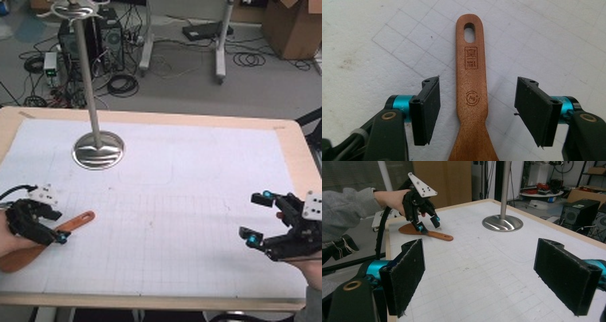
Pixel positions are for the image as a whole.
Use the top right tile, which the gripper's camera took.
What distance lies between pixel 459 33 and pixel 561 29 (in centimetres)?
10.2

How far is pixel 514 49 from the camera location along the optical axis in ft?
0.446

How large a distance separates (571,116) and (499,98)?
0.062m

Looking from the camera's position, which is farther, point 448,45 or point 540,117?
point 448,45

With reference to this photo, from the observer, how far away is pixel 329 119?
114mm

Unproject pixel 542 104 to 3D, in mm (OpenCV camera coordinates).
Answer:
(38, 12, 71)

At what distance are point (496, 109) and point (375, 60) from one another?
11.3 centimetres

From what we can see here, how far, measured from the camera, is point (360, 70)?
4.90 inches

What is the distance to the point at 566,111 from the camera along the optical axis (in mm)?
72

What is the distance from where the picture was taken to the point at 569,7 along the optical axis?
5.90 inches

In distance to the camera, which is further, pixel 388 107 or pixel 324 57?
pixel 324 57

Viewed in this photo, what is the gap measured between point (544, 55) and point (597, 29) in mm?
65

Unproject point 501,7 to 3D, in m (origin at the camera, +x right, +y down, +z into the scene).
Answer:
(0.038, -0.073, 0.146)

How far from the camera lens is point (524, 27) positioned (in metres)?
0.142

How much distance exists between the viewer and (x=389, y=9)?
0.139m

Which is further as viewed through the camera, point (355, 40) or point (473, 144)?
point (355, 40)

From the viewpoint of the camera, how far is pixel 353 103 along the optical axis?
11.8 cm
